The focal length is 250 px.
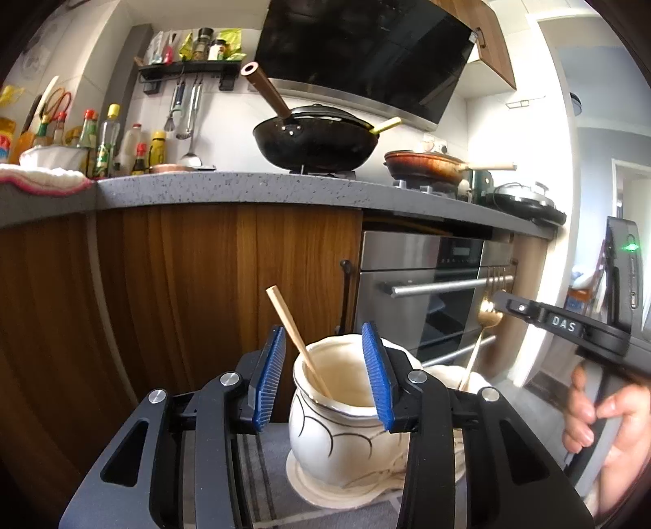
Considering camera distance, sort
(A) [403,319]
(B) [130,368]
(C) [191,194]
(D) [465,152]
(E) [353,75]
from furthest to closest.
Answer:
(D) [465,152]
(E) [353,75]
(A) [403,319]
(B) [130,368]
(C) [191,194]

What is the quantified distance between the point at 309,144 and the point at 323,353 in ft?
1.669

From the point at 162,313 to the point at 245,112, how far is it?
0.793m

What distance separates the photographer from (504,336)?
0.797 metres

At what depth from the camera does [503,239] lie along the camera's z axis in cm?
68.1

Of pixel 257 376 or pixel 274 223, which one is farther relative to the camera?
pixel 274 223

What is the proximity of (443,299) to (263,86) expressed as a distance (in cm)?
61.4

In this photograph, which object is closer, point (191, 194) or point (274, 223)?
point (191, 194)

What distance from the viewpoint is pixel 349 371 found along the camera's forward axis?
6.99 inches

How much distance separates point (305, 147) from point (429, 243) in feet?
1.187

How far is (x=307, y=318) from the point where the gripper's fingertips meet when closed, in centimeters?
32.3

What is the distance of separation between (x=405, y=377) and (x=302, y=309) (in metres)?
0.366

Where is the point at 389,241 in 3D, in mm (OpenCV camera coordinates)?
(121, -52, 470)

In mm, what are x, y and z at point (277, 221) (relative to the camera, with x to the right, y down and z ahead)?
(-76, -74, 382)

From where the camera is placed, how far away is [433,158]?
0.707m

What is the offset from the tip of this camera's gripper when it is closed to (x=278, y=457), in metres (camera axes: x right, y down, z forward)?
(-0.049, 0.162, 0.073)

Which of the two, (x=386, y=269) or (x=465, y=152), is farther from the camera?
(x=465, y=152)

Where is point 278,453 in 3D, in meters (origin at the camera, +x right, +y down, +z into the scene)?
(-0.050, 0.194, 0.208)

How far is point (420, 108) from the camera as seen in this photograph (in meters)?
0.925

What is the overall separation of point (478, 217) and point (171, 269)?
650 millimetres

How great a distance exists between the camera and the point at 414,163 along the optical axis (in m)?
0.741

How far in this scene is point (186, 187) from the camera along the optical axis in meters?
0.293

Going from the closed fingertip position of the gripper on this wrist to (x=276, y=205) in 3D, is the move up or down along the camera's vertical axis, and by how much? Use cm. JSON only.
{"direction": "up", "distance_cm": 13.2}

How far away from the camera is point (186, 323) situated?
14.45 inches

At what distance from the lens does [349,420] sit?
11.7 centimetres

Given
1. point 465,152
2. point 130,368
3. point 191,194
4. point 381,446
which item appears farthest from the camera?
point 465,152

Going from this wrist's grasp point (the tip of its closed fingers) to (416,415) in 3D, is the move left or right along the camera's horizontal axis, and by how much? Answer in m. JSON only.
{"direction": "right", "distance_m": 0.028}
